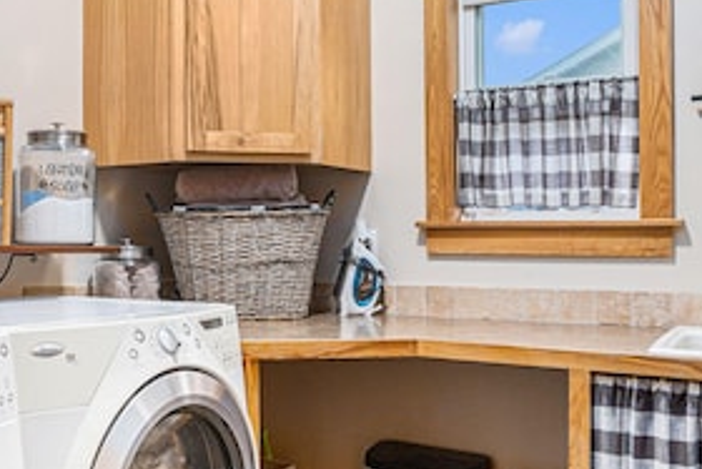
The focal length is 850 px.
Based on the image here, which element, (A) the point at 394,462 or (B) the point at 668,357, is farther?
(A) the point at 394,462

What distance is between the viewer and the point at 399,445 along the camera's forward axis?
2823mm

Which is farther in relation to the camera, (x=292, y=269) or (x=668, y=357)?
(x=292, y=269)

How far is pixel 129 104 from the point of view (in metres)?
2.51

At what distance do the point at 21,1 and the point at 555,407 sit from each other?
6.47 ft

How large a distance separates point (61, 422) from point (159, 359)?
25 cm

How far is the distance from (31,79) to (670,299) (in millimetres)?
1936

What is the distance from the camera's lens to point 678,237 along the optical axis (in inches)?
98.5

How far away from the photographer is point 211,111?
2.46m

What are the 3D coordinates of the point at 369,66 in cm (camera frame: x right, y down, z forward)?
(5, -57, 290)

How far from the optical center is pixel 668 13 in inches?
97.7

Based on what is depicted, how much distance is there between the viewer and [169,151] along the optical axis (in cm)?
244

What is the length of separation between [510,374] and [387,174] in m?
0.76

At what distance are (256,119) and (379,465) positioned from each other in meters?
1.12

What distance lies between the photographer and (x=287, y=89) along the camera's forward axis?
2528mm

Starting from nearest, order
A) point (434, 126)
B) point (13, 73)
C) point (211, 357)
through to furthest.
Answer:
point (211, 357) < point (13, 73) < point (434, 126)

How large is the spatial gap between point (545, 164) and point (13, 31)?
164cm

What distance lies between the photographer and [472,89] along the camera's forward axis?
9.28 ft

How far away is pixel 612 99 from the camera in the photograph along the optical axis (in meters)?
2.60

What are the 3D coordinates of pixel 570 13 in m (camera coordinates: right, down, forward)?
(0.67, -0.69, 2.73)

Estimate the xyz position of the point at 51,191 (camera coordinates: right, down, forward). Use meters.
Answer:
(-0.81, -0.12, 2.21)

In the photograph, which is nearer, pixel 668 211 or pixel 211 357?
pixel 211 357

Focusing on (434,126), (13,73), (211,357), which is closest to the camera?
(211,357)
